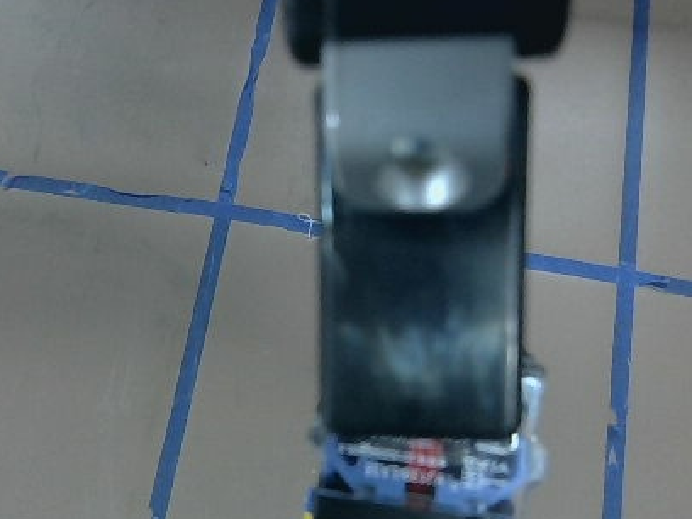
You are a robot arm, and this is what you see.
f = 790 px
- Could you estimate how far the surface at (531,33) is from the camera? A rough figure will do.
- about 124 millimeters
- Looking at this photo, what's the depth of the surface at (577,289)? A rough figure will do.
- about 461 millimeters
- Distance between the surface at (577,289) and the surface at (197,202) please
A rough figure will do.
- about 229 millimeters
